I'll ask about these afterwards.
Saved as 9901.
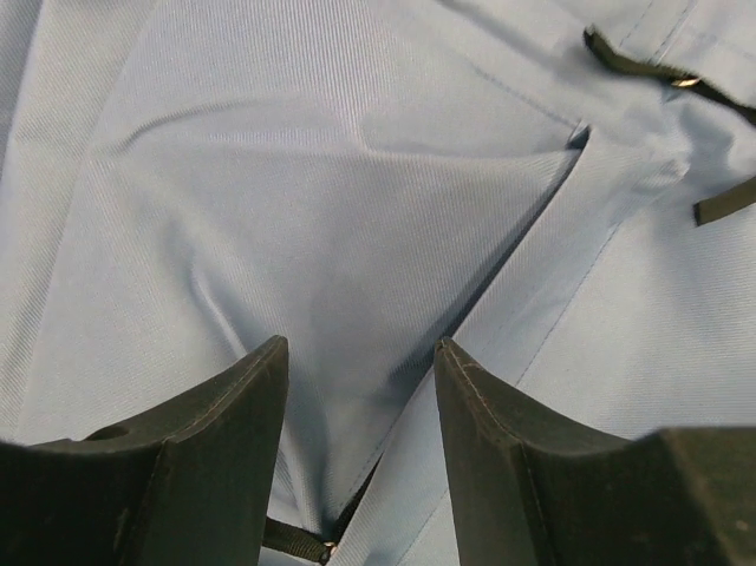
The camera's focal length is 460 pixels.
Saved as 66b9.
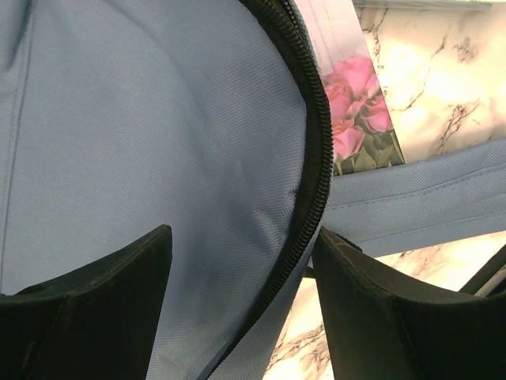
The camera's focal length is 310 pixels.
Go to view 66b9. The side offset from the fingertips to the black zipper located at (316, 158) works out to 3.2 cm to the right.
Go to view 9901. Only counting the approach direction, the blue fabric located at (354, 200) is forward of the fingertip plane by 4.9 cm.
